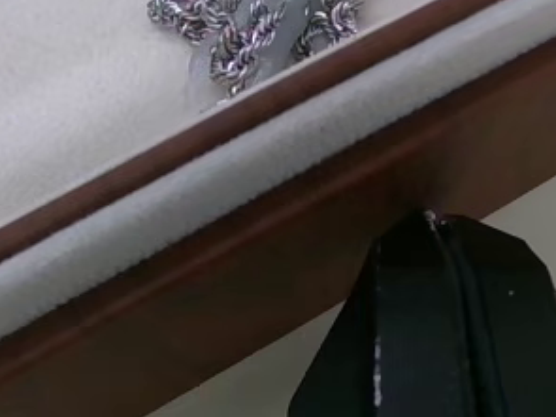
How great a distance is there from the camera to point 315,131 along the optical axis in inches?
2.72

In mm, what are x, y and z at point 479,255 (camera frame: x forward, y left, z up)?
(76, -21, -5)

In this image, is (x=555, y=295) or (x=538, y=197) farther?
(x=538, y=197)

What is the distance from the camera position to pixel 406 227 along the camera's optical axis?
81mm

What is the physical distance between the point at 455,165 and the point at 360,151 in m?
0.016

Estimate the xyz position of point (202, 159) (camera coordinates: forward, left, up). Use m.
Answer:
(0.068, 0.007, 0.004)

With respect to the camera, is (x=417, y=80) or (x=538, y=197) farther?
(x=538, y=197)

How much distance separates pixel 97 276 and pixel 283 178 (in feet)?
0.065

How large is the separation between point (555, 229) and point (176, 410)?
66 mm

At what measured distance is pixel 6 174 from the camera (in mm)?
125

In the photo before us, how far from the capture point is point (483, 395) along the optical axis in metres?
0.061

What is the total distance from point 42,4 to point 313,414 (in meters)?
0.095

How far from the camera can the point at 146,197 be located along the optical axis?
0.222 ft

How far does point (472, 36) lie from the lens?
0.221ft

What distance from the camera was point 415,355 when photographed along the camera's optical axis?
0.064m

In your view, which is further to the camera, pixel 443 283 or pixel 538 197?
pixel 538 197

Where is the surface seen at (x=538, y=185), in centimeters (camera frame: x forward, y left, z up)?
(12.0, -4.4, 0.4)

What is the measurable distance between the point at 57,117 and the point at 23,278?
0.064m

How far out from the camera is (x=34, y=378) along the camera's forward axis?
76mm

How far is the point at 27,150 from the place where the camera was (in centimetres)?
12.5
